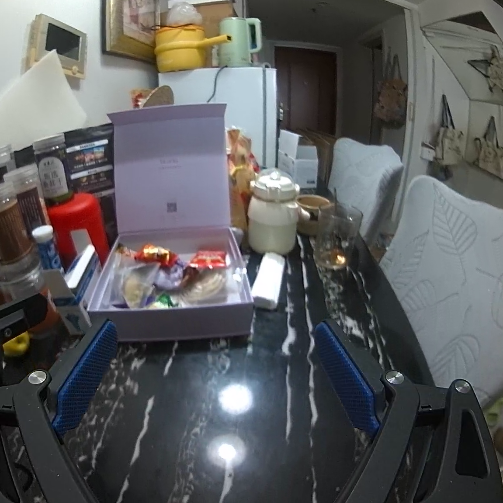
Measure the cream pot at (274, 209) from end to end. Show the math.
Actual size ≈ 15.5 cm
Edge pixels: (275, 252), (281, 171)
Apparent size = sqrt((281 - 275)^2 + (252 - 171)^2) = 81 px
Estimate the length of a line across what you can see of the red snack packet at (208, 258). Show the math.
Actual size ≈ 5.8 cm
Edge pixels: (190, 260), (225, 258)
Apparent size = sqrt((225 - 190)^2 + (260 - 258)^2) = 35 px
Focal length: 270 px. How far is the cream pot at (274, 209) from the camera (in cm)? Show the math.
Distance = focal length * actual size / apparent size = 270 * 15.5 / 81 = 51.7 cm
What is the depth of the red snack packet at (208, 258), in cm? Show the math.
Distance = focal length * actual size / apparent size = 270 * 5.8 / 35 = 44.7 cm
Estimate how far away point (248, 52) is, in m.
0.94
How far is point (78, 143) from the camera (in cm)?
45.6
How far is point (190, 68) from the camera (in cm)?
96.8
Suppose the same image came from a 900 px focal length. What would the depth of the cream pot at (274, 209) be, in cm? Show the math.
Distance = focal length * actual size / apparent size = 900 * 15.5 / 81 = 172.2 cm
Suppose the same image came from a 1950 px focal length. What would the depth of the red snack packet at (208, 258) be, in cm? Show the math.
Distance = focal length * actual size / apparent size = 1950 * 5.8 / 35 = 323.1 cm
